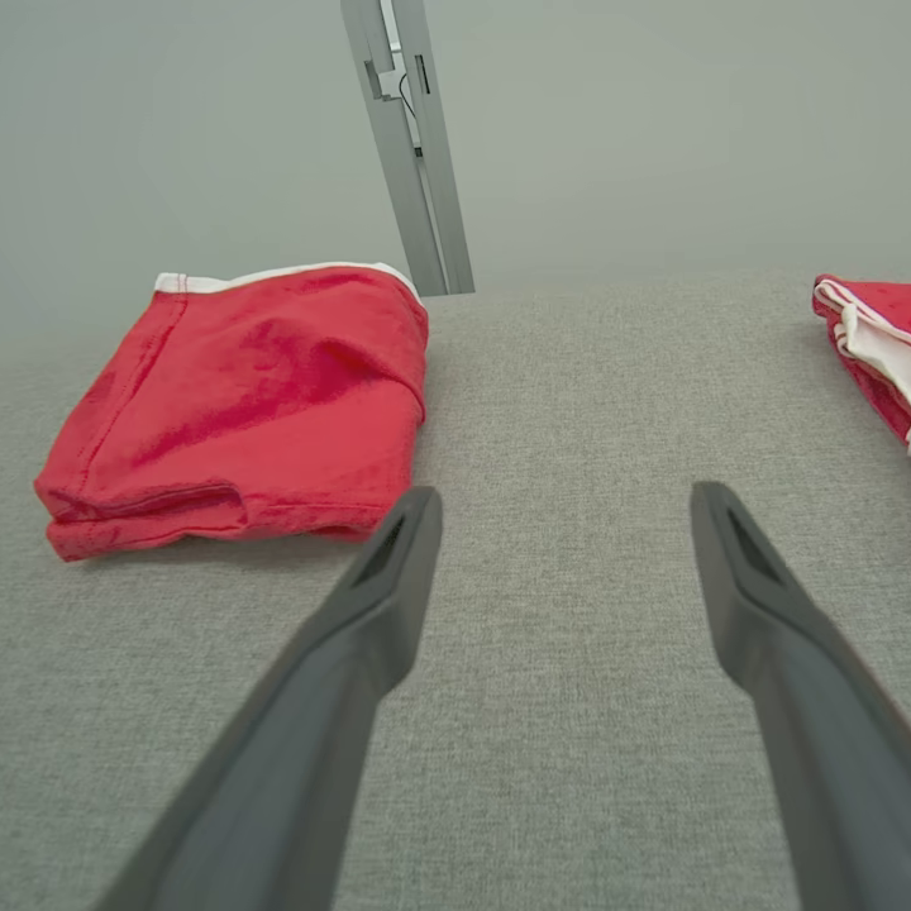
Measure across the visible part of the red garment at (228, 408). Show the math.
True size ≈ 15.0 cm
Edge pixels: (67, 420), (422, 394)
Size in the image = √((422 - 67)² + (420 - 394)²) = 356 px
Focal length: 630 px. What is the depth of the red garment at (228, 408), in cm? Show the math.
Depth = focal length · true size / size in the image = 630 · 15.0 / 356 = 26.5 cm
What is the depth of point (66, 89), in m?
0.664
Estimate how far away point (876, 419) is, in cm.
27.4
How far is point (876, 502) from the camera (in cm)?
23.6
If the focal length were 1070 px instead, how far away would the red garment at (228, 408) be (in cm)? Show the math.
Depth = focal length · true size / size in the image = 1070 · 15.0 / 356 = 45.1 cm
